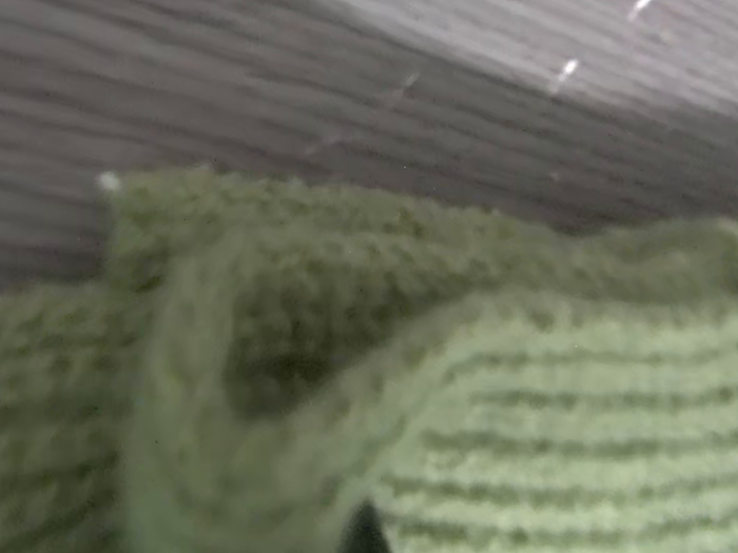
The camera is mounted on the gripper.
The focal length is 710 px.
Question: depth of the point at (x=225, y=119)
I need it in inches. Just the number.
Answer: 3.2

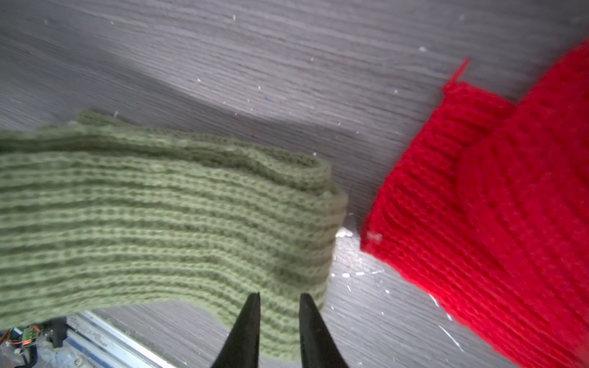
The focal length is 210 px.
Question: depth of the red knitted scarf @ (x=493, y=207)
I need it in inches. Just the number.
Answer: 3.1

